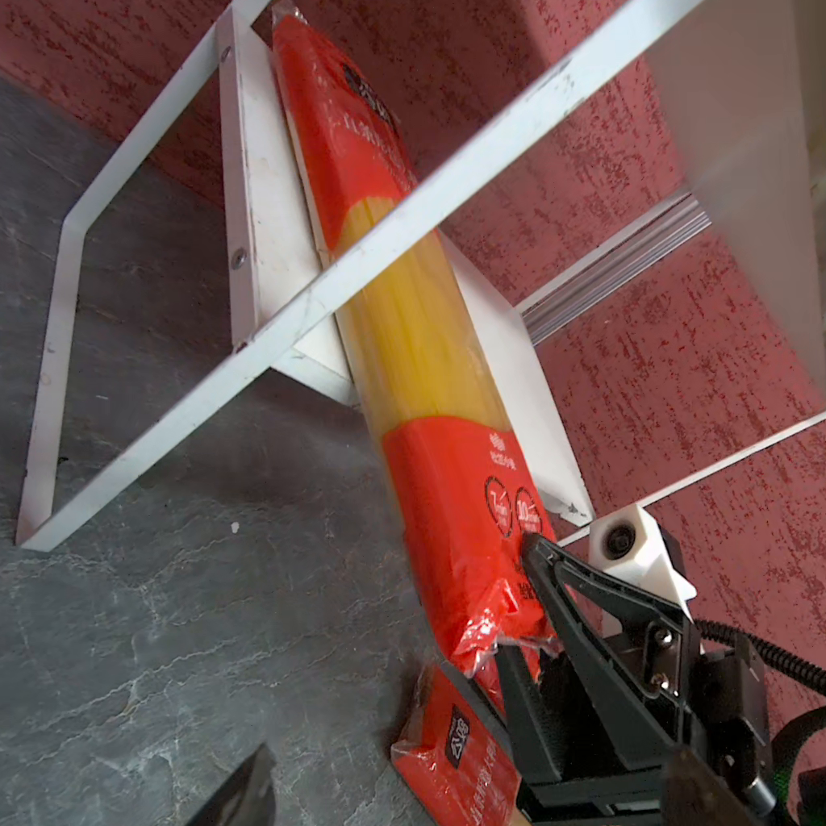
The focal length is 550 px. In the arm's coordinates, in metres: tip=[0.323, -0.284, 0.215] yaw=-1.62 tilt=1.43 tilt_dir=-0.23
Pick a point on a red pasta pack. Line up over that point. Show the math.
Red pasta pack: pixel (427, 366)
Where the gripper would land: below the image
Gap right in the image ~ -0.006 m
Gap up in the image ~ 0.137 m
Image right, in the arm's axes = (cos(yaw), sin(yaw)) = (cos(-1.62), sin(-1.62)) = (-0.049, -0.999)
Image up, in the arm's axes = (-sin(yaw), cos(yaw)) = (0.999, -0.049)
Move = gap right * image right + gap up * image up = -0.006 * (-0.049, -0.999) + 0.137 * (0.999, -0.049) = (0.137, -0.001) m
Goal = tip + move = (0.323, -0.284) + (0.137, -0.001) = (0.460, -0.285) m
Length of the move = sqrt(0.137**2 + (-0.001)**2) = 0.137 m
Lined up to begin with (within 0.02 m)? 0.137 >= 0.02, so no
